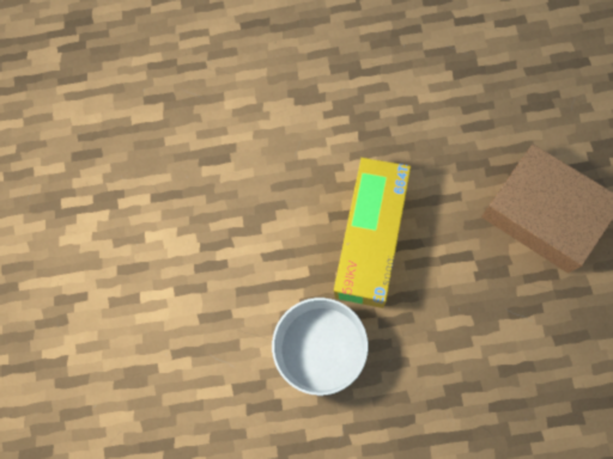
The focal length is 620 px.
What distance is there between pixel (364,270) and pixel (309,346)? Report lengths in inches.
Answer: 4.4
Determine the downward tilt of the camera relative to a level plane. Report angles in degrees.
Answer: 75
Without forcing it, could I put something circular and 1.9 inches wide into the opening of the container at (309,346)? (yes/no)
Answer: yes
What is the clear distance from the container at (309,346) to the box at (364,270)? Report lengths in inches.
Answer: 0.4
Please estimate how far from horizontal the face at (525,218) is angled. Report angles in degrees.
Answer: 1
